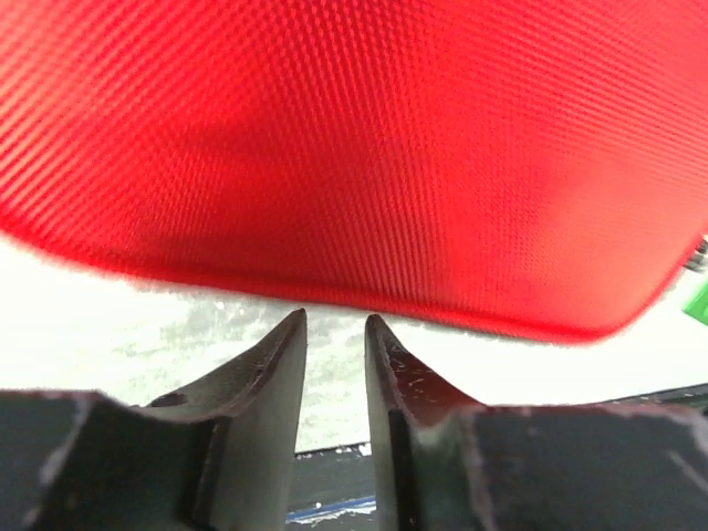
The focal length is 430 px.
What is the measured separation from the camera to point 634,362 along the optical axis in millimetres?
365

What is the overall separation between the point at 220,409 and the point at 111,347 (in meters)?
0.162

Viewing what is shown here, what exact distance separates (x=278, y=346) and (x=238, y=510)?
4.1cm

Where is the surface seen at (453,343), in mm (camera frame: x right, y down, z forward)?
(64, 48, 276)

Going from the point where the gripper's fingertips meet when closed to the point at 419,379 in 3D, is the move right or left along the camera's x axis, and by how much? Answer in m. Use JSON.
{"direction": "right", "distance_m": 0.019}

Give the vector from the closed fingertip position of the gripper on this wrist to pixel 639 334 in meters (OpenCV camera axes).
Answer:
(0.238, 0.036, 0.197)

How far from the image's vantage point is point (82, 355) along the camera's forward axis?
7.77 inches

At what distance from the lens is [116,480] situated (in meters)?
0.037

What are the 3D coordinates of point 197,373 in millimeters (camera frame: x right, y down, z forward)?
(-80, 54, 224)

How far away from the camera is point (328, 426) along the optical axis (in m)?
0.277

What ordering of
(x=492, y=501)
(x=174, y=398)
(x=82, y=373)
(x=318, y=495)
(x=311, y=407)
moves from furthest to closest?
1. (x=318, y=495)
2. (x=311, y=407)
3. (x=82, y=373)
4. (x=174, y=398)
5. (x=492, y=501)

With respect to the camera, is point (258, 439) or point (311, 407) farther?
point (311, 407)

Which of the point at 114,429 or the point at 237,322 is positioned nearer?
the point at 114,429

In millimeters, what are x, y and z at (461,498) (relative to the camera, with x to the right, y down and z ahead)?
(8, 18, 33)

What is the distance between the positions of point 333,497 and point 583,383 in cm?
22.1

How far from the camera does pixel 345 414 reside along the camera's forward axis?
277mm

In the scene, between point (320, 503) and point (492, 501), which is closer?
point (492, 501)

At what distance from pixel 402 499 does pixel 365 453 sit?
0.261 metres

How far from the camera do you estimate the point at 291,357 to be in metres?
0.110

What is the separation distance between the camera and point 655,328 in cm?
34.8

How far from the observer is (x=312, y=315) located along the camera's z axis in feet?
0.753

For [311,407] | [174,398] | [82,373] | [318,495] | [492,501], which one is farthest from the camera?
[318,495]

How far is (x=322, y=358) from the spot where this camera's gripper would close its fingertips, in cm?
10.4

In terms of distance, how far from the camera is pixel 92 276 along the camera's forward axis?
0.594 ft

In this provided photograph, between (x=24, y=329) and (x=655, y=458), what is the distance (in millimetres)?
222

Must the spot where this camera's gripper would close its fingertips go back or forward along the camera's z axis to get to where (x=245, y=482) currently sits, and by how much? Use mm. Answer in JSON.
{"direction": "back", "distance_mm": 82}
